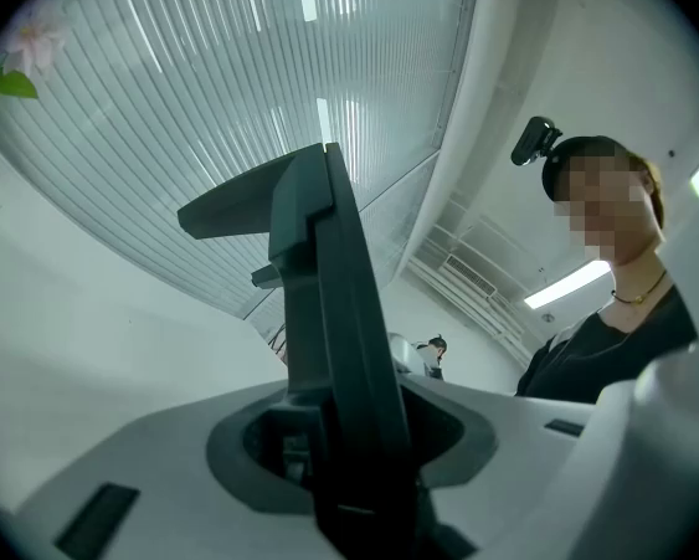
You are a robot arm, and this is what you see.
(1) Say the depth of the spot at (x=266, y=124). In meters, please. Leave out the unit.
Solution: 0.328
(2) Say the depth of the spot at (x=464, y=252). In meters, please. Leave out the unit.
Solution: 2.654
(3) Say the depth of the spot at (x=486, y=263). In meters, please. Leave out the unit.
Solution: 2.476
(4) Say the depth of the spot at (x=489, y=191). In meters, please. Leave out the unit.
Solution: 1.781
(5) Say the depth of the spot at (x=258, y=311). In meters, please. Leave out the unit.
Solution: 0.678
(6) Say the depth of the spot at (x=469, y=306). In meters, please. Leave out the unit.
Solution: 2.556
